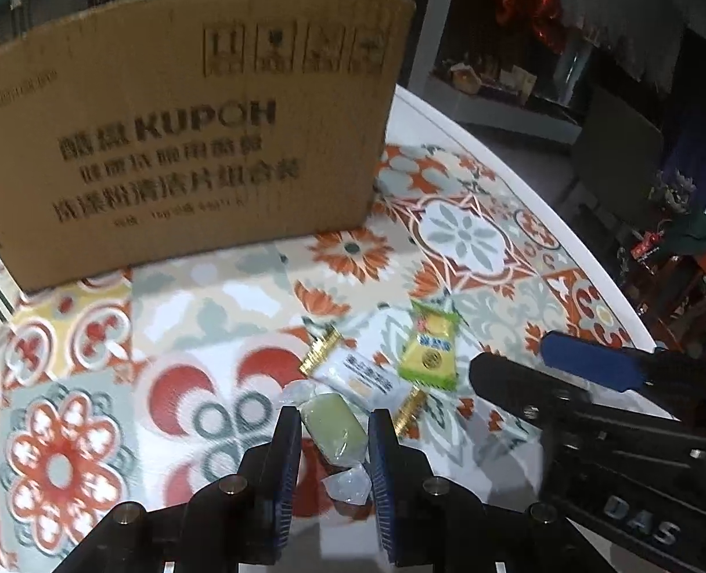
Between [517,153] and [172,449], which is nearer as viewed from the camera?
[172,449]

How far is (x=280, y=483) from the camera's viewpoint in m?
0.076

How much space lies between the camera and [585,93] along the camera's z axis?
242.9 centimetres

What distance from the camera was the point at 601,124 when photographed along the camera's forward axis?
99.5 centimetres

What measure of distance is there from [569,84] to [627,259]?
2.969m

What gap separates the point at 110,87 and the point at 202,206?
8.4 centimetres

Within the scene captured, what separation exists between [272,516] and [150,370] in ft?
0.380

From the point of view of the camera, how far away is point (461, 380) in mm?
176

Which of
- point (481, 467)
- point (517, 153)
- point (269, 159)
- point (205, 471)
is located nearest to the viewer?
point (205, 471)

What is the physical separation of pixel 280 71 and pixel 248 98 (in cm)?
1.9

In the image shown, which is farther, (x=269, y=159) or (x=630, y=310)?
(x=630, y=310)

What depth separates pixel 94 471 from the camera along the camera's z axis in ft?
0.362

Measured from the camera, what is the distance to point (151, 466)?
12.0 centimetres

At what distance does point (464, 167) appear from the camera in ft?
1.115

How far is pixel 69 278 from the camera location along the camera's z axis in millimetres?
168

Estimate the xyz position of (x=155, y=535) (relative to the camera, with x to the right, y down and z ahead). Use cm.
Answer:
(-4.5, 5.5, 5.7)

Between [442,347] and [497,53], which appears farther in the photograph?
[497,53]

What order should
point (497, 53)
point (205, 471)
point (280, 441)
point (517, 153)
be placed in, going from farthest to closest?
point (517, 153) > point (497, 53) > point (205, 471) > point (280, 441)

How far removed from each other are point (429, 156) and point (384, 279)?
0.631 ft

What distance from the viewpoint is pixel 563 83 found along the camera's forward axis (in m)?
2.356

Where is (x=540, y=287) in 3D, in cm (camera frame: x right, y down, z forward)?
(13.9, -0.2, 24.0)

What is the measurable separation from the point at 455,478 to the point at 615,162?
138.1 centimetres

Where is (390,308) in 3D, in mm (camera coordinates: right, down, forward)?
(21, 12, 200)
